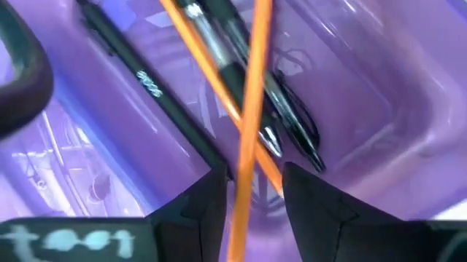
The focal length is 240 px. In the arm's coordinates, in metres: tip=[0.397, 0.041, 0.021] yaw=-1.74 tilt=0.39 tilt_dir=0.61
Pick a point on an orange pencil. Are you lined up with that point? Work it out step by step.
Orange pencil: pixel (249, 117)
Where the gripper would land: (256, 174)
Error right in the image ≈ -0.004 m
Error up in the image ≈ 0.027 m
Image right, in the arm's axes = (cos(yaw), sin(yaw)) = (cos(-1.74), sin(-1.74)) = (-0.168, -0.986)
Image up, in the arm's axes = (-sin(yaw), cos(yaw)) = (0.986, -0.168)
Move = error right · image right + error up · image up = -0.004 · (-0.168, -0.986) + 0.027 · (0.986, -0.168) = (0.027, -0.001) m
Goal = tip + move = (0.397, 0.041) + (0.027, -0.001) = (0.424, 0.040) m
Length of the move = √(0.027² + (-0.001)²) = 0.027 m
Lined up (within 0.02 m)? 0.027 ≥ 0.02, so no
